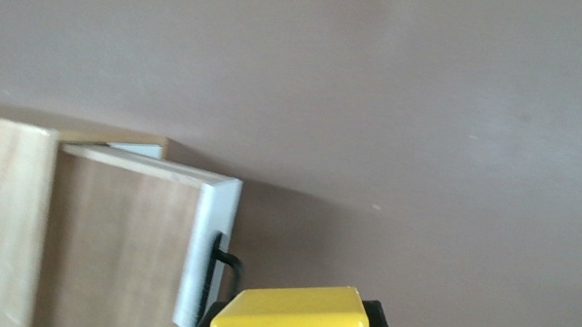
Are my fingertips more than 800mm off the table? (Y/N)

N.

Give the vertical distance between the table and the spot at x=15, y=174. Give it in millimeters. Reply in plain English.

It's 204mm up.

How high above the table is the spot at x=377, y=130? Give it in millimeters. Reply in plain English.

It's 0mm up.

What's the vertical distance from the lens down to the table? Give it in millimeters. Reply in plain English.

It's 523mm up.

